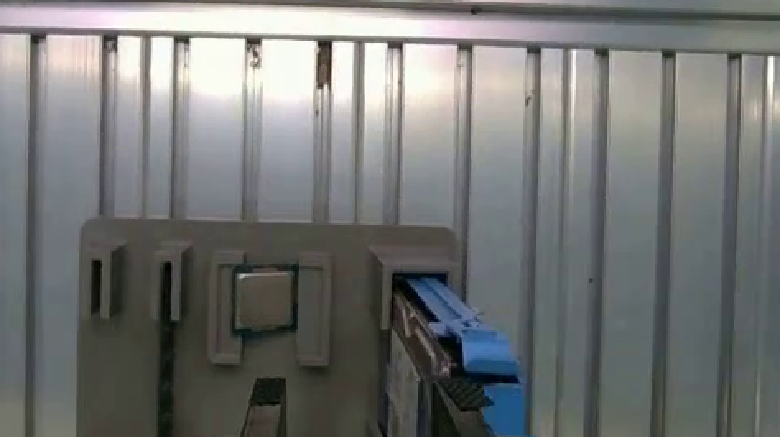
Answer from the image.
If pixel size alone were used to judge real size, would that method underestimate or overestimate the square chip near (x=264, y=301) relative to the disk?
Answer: underestimate
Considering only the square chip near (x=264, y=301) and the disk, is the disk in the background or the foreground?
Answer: the foreground
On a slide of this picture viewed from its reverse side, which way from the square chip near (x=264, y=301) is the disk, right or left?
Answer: left
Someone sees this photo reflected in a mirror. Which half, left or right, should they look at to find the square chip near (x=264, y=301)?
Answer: right
